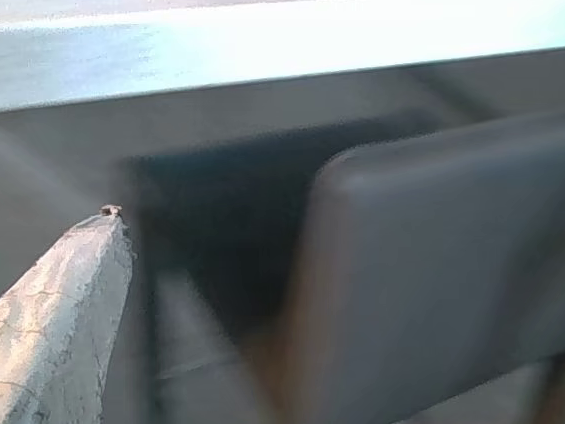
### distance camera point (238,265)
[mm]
Around 611 millimeters

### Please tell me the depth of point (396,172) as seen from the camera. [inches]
Around 13.3 inches

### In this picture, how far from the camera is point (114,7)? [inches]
Around 11.9 inches

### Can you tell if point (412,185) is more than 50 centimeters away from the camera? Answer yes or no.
No

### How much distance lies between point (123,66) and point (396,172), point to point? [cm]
Around 14.3 centimeters

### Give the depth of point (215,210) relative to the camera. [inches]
Around 26.6 inches

